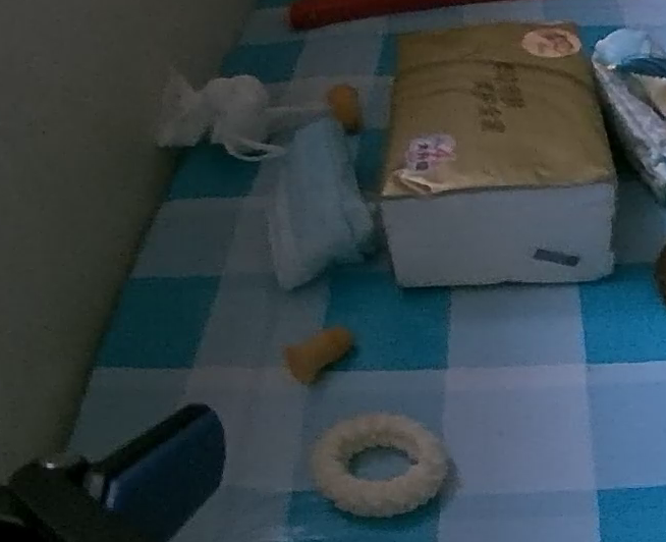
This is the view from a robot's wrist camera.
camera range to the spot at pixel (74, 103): 0.334 m
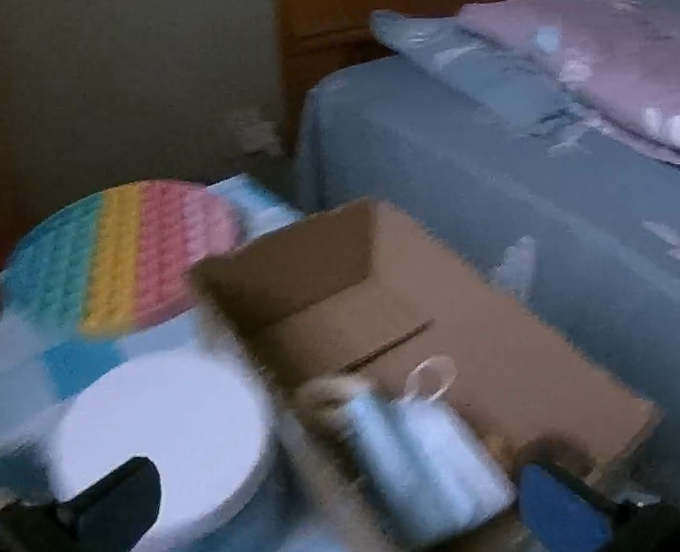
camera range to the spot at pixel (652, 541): 0.074 m
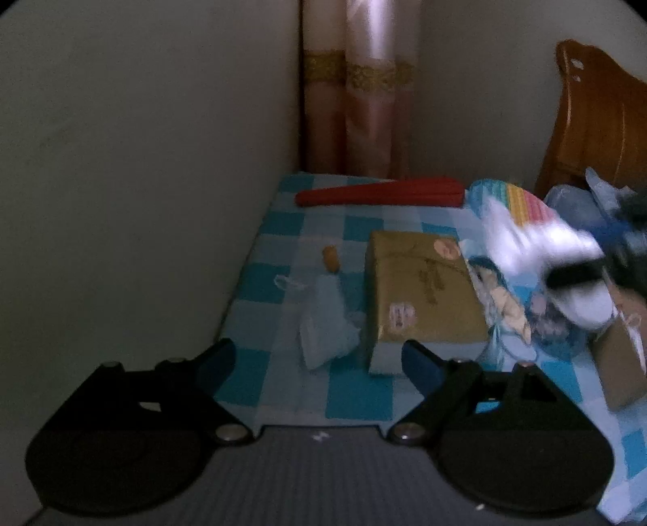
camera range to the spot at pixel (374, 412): 0.221 m
